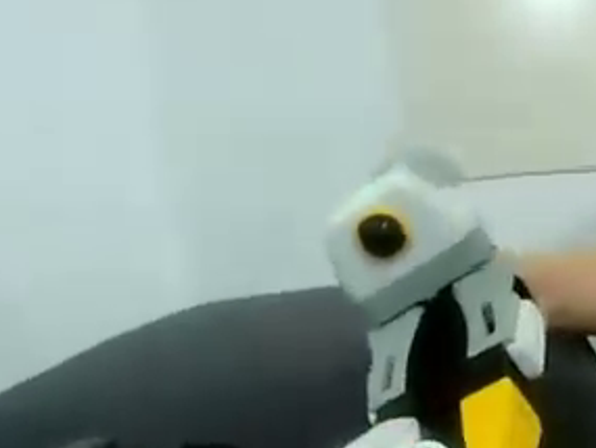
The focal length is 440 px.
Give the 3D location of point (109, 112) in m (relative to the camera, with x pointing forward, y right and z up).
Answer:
(0.792, -0.373, 0.227)

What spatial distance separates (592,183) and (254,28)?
0.680 metres

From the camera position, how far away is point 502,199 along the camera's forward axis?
0.662 meters

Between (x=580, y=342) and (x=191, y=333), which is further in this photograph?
(x=191, y=333)

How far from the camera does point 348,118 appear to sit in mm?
758

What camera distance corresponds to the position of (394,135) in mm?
728

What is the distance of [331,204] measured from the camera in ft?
2.561

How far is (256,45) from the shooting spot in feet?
2.691

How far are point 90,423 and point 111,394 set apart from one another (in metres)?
0.072

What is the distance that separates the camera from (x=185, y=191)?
2.958 feet

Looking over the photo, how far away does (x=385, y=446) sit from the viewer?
10.2 cm

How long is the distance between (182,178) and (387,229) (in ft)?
2.475

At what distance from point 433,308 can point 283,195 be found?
2.022 feet

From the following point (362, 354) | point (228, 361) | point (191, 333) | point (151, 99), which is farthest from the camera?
point (151, 99)

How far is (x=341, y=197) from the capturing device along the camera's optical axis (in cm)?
77.2

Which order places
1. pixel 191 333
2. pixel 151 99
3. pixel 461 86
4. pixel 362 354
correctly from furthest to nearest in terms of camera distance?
pixel 151 99 → pixel 461 86 → pixel 191 333 → pixel 362 354

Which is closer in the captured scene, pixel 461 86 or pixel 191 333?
pixel 191 333

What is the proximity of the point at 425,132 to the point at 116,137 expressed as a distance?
57.0cm

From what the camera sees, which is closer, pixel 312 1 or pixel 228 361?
pixel 228 361

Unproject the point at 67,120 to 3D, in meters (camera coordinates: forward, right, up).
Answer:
(0.702, -0.417, 0.198)

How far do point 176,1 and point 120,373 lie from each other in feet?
2.625

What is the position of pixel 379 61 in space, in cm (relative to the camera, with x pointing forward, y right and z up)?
(72.9, 12.6, 28.6)

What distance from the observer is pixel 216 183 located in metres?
0.870
